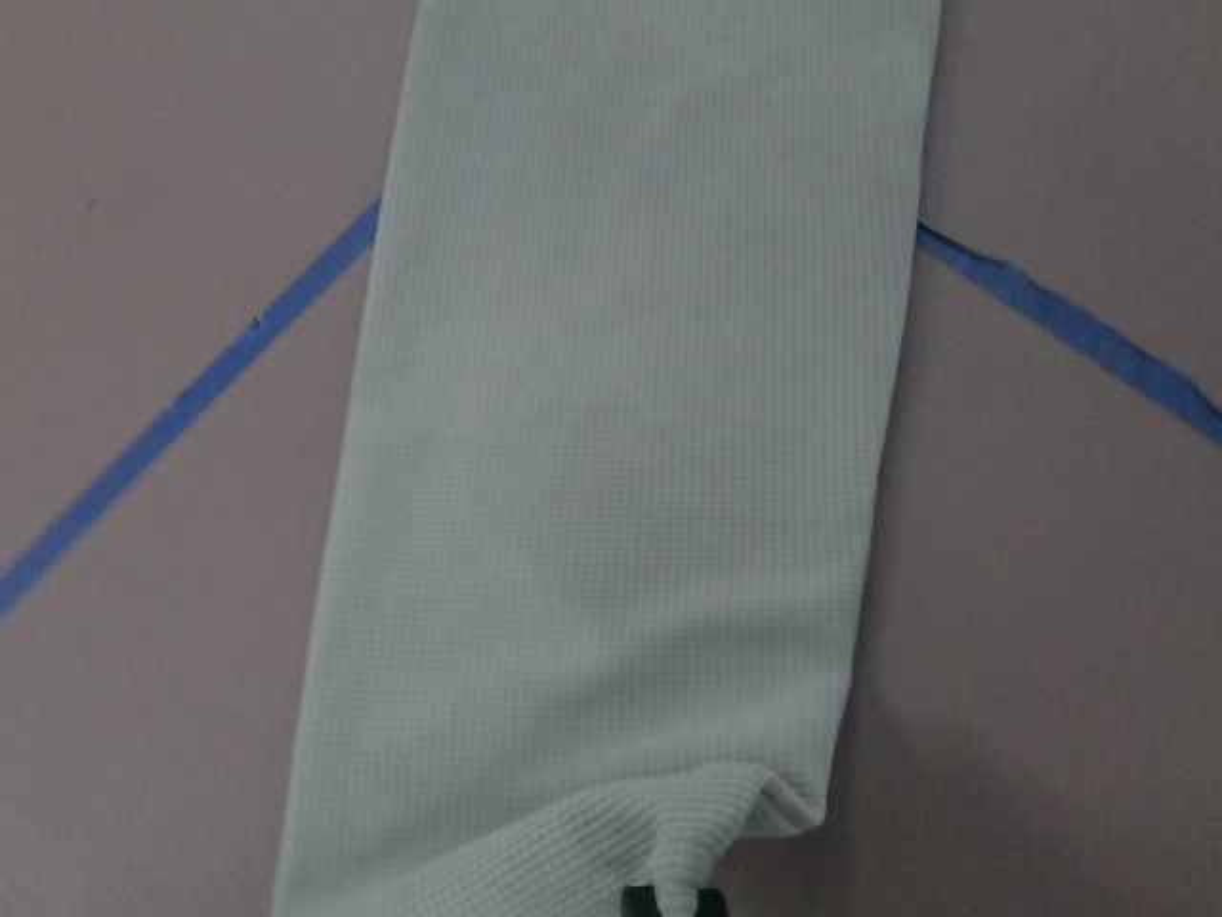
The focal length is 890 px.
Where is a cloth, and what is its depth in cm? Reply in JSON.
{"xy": [600, 535], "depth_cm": 21.4}
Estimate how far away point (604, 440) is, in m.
0.223
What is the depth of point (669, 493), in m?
0.214
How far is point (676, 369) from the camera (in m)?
0.225
